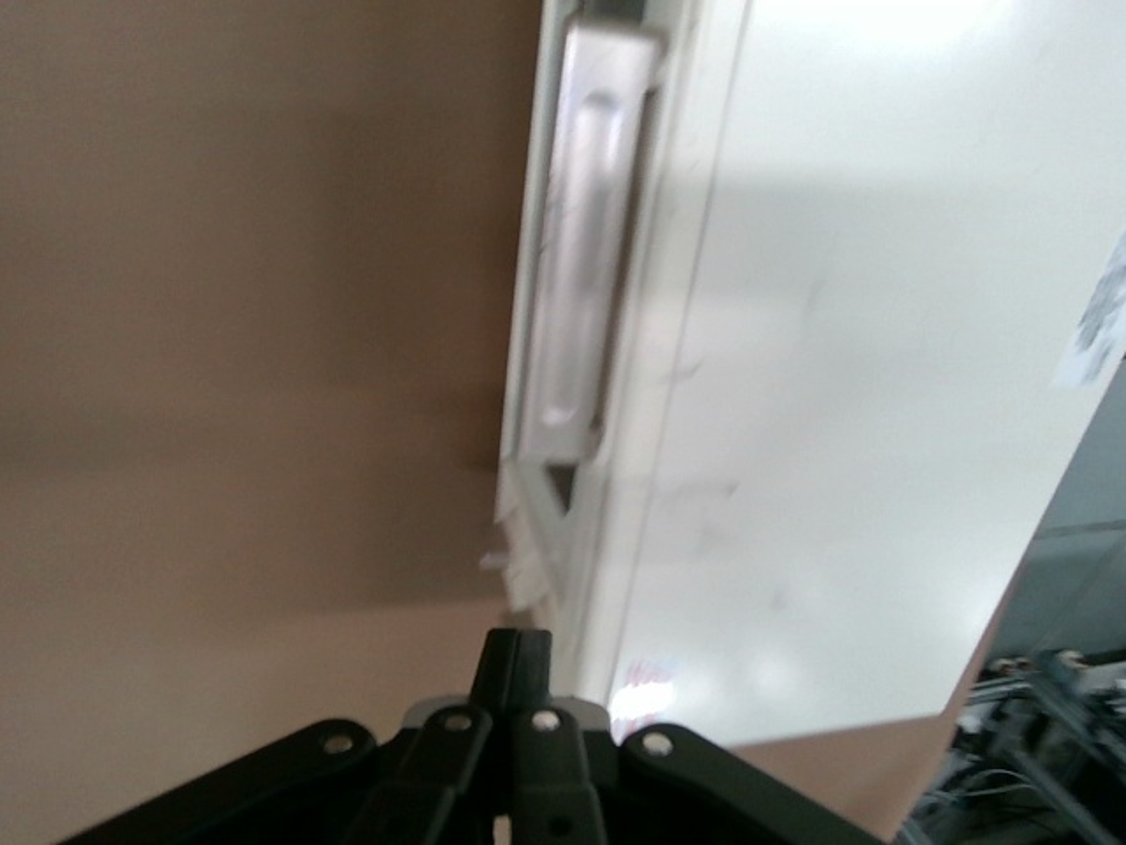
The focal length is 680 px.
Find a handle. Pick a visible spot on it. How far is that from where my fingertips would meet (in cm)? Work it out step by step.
Where the fingertips would meet: pixel (528, 656), depth: about 15.5 cm
Handle: pixel (611, 60), depth: about 18.2 cm
Ahead = object depth - fingertip depth = 18.2 - 15.5 = 2.7 cm
Right of the fingertips: about 2.1 cm
Down from the fingertips: about -15.1 cm
Distance = sqrt(ahead^2 + right^2 + down^2) = sqrt(2.7^2 + 2.1^2 + (-15.1)^2) = 15.5 cm
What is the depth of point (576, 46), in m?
0.18
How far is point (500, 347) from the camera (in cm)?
41.6
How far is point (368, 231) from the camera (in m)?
0.37
